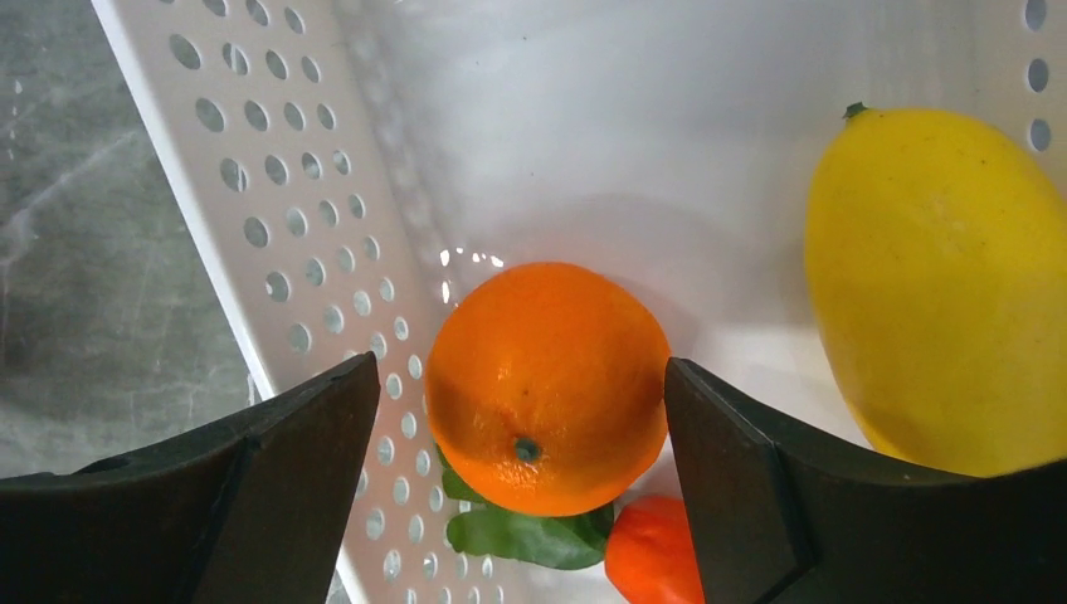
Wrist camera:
Tell me the width of the orange @ (546, 364) in the real world.

6.3 centimetres

closer to camera: the white basket @ (594, 132) or the orange @ (546, 364)?

The orange.

Quick one: depth of the red pepper @ (649, 559)?

About 18.0 centimetres.

How far does the camera sit from the lemon @ (935, 229)?

It's roughly 12.4 centimetres from the lens.

If I drew a straight line from the red pepper @ (649, 559) to the orange @ (546, 364), how long would it be?

Straight line: 9.2 centimetres.

Can you measure the lemon @ (935, 229) to the white basket @ (594, 132)?

~10.1 centimetres

